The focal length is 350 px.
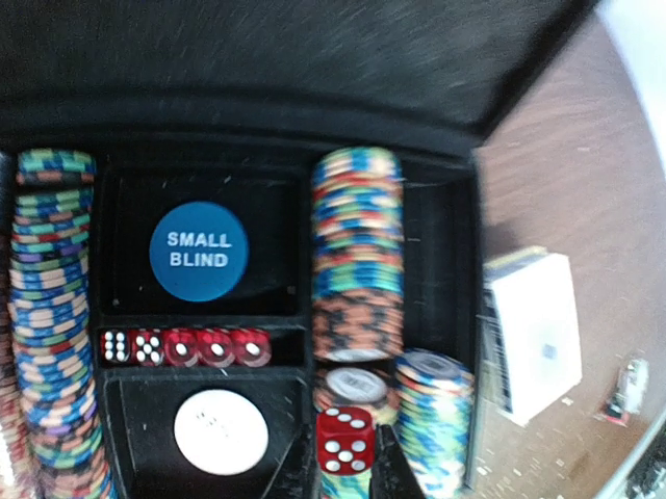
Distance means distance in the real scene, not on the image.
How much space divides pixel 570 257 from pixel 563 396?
0.121m

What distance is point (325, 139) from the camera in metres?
0.151

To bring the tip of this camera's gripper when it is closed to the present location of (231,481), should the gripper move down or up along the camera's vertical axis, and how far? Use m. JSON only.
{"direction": "down", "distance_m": 0.066}

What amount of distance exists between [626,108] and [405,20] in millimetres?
416

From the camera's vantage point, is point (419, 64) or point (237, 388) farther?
point (237, 388)

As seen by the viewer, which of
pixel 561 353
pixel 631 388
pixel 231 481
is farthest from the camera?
pixel 631 388

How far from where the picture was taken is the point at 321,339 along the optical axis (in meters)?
0.154

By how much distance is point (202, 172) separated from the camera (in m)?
0.155

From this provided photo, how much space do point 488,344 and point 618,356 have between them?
234 mm

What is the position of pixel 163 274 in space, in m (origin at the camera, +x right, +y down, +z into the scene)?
(-0.084, 0.007, 0.152)

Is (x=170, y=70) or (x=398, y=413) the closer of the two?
(x=170, y=70)

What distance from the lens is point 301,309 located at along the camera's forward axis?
16.0 cm

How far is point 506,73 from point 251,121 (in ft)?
0.410

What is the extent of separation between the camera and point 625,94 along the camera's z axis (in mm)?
328

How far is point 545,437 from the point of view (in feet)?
0.781

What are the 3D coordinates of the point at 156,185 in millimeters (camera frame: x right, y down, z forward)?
(-92, -37, 156)

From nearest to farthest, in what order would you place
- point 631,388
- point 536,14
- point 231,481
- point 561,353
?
1. point 536,14
2. point 231,481
3. point 561,353
4. point 631,388

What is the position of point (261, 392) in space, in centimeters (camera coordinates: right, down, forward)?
(-4.0, 6.7, 16.5)

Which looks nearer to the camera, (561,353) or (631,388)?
(561,353)

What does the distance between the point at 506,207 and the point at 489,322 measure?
0.094 meters

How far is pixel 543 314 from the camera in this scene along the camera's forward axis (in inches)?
7.34

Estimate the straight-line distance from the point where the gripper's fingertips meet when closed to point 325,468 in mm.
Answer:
13

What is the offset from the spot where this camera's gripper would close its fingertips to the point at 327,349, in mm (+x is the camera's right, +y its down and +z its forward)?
(-8, -13, 59)

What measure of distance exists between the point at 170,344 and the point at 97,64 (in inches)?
5.02

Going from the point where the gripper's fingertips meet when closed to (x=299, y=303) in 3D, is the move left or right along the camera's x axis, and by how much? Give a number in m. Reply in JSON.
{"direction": "left", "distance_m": 0.021}

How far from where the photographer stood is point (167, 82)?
12.6 cm

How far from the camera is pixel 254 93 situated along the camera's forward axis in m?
0.139
